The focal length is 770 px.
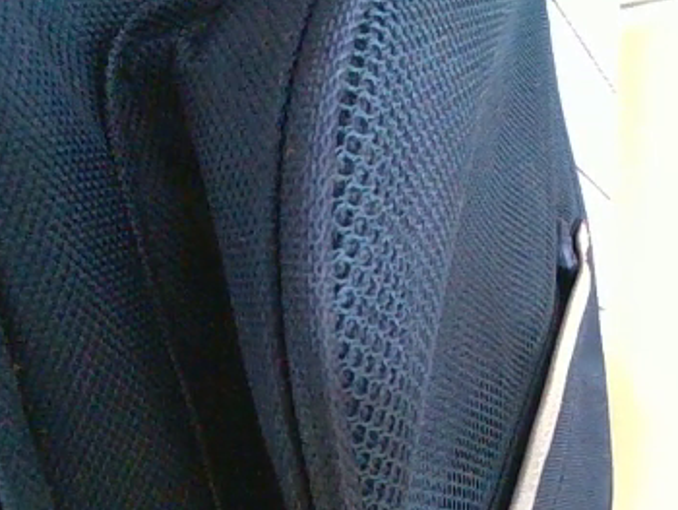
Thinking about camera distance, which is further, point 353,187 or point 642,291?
point 642,291

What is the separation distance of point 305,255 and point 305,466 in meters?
0.021

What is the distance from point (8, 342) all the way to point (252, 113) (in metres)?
0.035

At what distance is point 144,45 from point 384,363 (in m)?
0.050

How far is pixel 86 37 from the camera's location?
93 millimetres

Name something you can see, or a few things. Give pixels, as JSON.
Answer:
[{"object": "mesh side pocket", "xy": [432, 235]}]

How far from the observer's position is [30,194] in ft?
0.267

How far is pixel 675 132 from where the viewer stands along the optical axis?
2.396 feet

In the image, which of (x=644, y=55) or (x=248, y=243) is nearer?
(x=248, y=243)

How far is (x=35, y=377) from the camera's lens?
0.082m

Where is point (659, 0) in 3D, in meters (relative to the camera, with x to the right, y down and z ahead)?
(0.308, -0.243, 0.748)

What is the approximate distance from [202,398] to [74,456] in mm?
16

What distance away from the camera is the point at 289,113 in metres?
0.078

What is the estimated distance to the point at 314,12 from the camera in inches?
3.19

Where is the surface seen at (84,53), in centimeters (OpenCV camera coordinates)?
(-3.0, -2.3, 9.2)

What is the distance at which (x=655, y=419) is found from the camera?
2.261 ft

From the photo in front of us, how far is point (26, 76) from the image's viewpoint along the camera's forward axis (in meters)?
0.083
